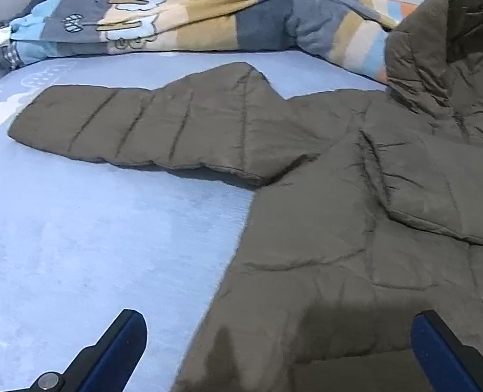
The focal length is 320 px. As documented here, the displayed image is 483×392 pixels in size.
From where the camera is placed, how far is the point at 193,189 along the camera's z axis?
289 millimetres

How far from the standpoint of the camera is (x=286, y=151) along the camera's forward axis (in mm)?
272

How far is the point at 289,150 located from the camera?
0.897ft

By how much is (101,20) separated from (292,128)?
0.483m

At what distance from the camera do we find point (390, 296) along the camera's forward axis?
17.8 cm

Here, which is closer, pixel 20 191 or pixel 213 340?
pixel 213 340

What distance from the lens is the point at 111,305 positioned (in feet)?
0.679

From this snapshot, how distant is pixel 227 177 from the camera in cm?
29.9

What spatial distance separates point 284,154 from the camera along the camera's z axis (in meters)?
0.270

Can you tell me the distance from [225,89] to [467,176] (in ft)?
0.821

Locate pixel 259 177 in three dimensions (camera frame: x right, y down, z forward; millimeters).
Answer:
(15, -16, 265)

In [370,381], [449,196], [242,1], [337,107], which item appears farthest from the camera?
[242,1]

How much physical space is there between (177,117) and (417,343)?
303 mm

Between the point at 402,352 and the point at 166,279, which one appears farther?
the point at 166,279

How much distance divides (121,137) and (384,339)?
31.0 cm

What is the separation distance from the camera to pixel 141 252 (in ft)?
0.783

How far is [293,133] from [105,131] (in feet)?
0.686

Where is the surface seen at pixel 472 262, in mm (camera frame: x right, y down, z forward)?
(180, 50, 193)

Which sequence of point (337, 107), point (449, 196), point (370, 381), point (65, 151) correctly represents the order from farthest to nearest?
point (337, 107)
point (65, 151)
point (449, 196)
point (370, 381)

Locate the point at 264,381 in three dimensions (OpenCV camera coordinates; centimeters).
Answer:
(1.0, 9.7, 14.3)

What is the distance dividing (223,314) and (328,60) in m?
0.493

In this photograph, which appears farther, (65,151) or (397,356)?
(65,151)

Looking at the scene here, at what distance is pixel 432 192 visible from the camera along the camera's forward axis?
196mm
